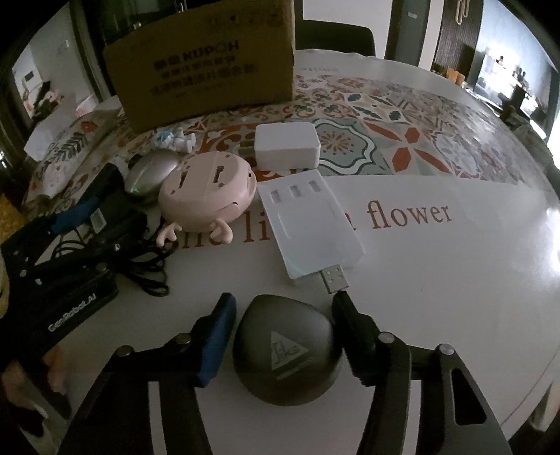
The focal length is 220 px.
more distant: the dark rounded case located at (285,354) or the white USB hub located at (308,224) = white USB hub
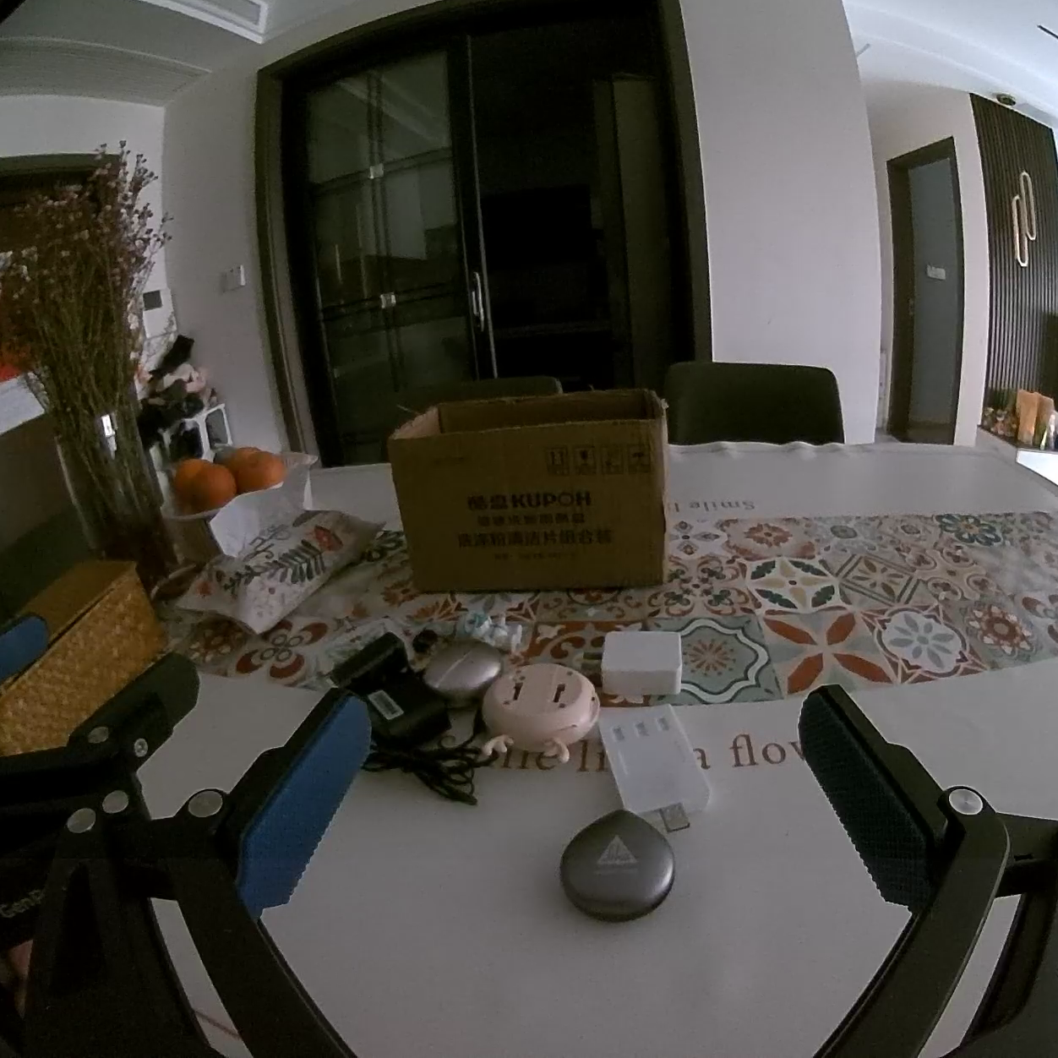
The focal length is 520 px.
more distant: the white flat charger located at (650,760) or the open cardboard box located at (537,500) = open cardboard box
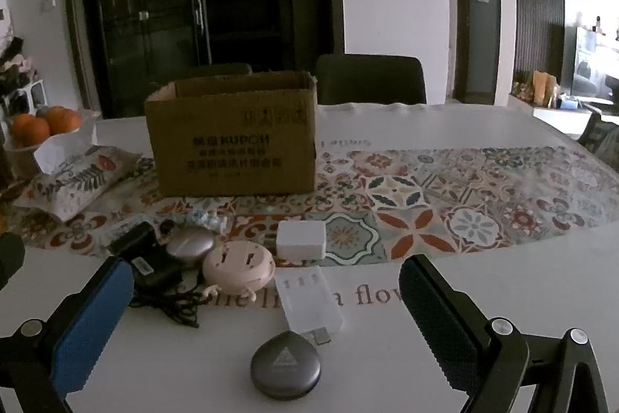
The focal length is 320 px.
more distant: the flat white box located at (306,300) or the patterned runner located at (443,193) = patterned runner
